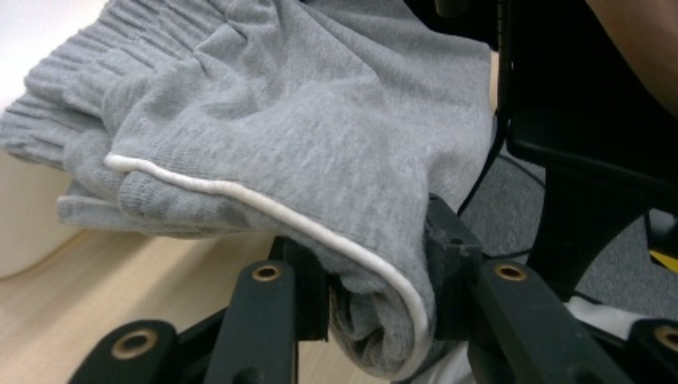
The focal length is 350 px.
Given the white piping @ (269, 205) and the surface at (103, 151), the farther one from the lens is the surface at (103, 151).
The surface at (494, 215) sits 45.8 in from the camera.
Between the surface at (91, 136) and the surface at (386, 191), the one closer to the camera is the surface at (386, 191).
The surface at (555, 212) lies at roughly 15.6 in from the camera.
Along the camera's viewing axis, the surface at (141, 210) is 3.6 in out.
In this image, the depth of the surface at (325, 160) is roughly 3.7 in.
